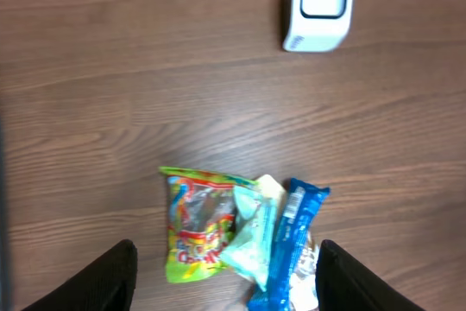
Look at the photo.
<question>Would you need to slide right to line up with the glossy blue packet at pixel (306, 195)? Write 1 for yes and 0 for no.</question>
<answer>1</answer>
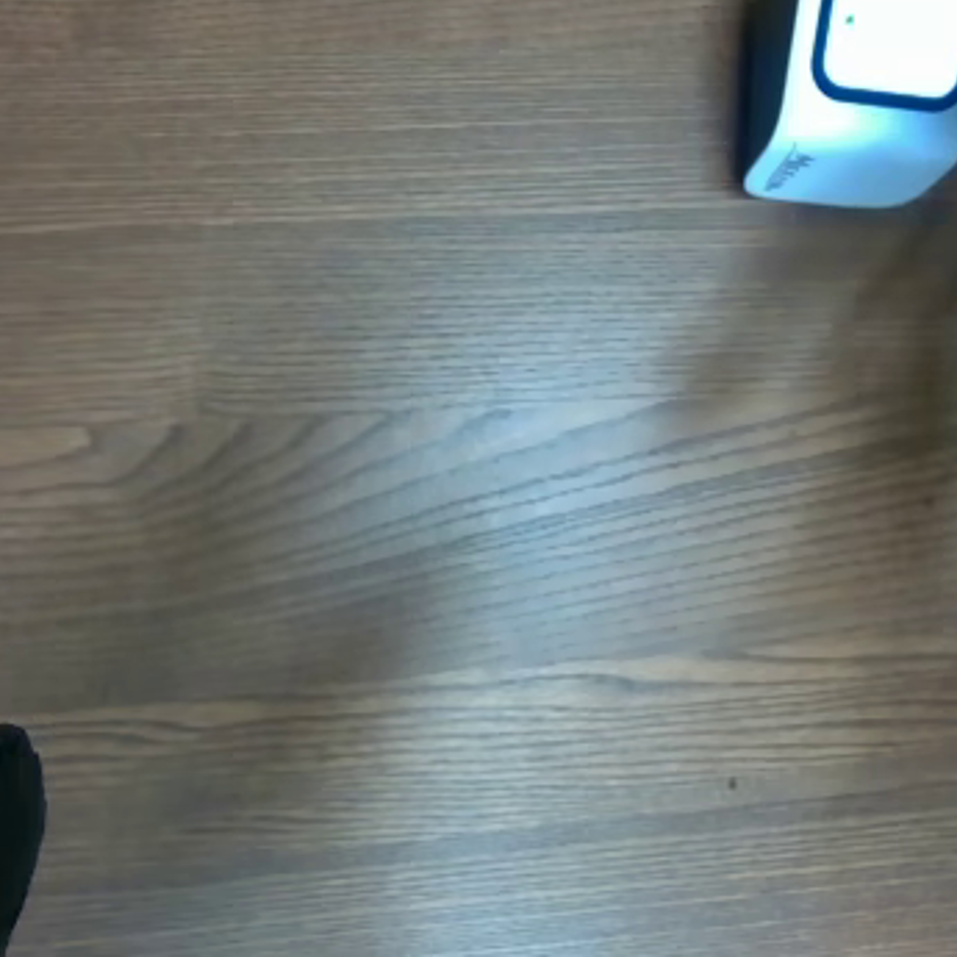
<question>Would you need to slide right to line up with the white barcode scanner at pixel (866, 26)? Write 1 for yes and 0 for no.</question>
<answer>1</answer>
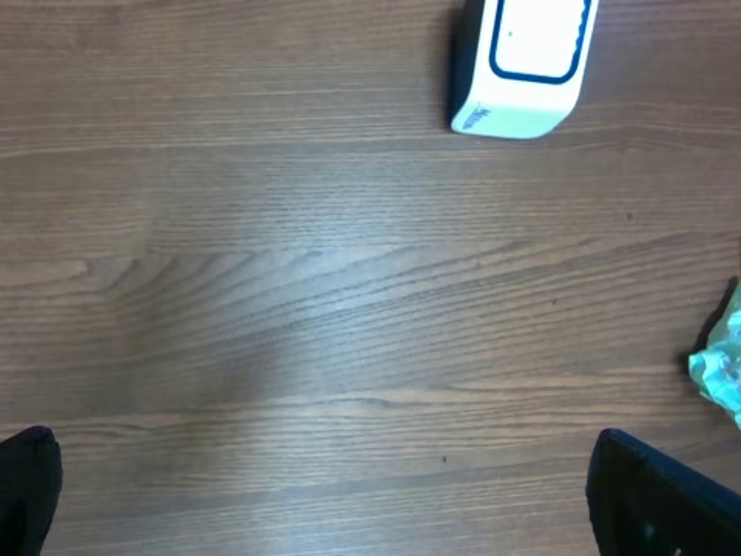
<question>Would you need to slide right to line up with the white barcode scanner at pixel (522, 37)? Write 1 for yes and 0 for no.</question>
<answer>1</answer>
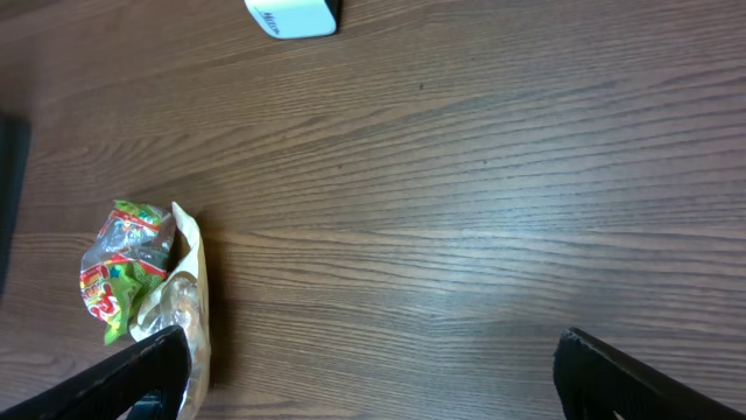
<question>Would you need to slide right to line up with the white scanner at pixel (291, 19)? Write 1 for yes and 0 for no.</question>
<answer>0</answer>
